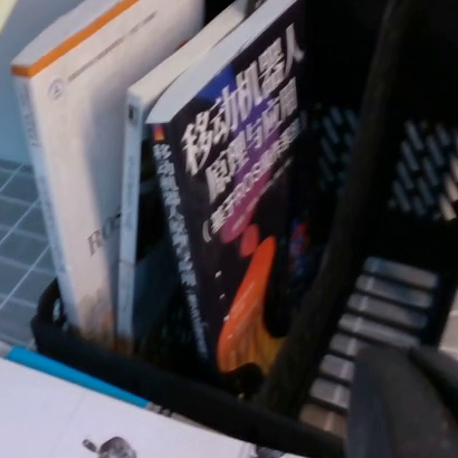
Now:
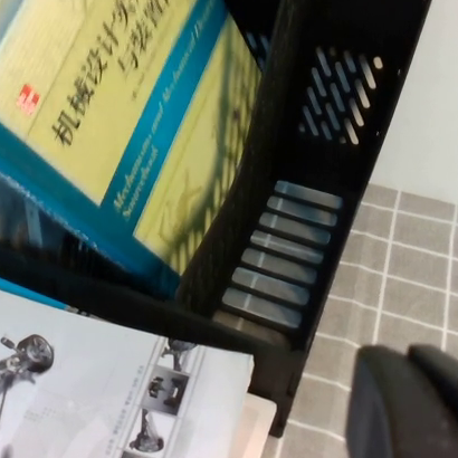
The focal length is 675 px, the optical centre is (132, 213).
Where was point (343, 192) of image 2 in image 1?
[439, 269]
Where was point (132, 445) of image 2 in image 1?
out of view
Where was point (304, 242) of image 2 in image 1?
[398, 326]
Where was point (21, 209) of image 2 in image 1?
[106, 299]
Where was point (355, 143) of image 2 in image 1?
[451, 218]
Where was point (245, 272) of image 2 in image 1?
[334, 359]
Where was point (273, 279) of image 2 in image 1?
hidden
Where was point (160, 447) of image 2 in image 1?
out of view
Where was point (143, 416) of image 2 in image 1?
out of view
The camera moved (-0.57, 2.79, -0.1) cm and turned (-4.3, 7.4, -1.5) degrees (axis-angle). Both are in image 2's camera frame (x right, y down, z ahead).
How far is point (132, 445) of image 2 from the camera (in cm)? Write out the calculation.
Match in image 1: out of view, so can't triangulate
Depth by eye ~ 35.8 cm
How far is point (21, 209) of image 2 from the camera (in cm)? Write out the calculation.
Match in image 1: (106, 299)
Lens distortion: small
Without the rotation = (106, 299) rotated by (4.3, -7.4, 1.5) degrees = (17, 247)
Parallax in y = 247 - 209 = 38 px
Pixels from centre = 247 - 213 = 34 px
Depth = (focal length * move down - pixels from centre * move ahead) / parallax = (675 * 2.79 - 34 * (-0.1)) / 38 = (1883.25 - (-3.4)) / 38 = 1886.65 / 38 = 49.6 cm
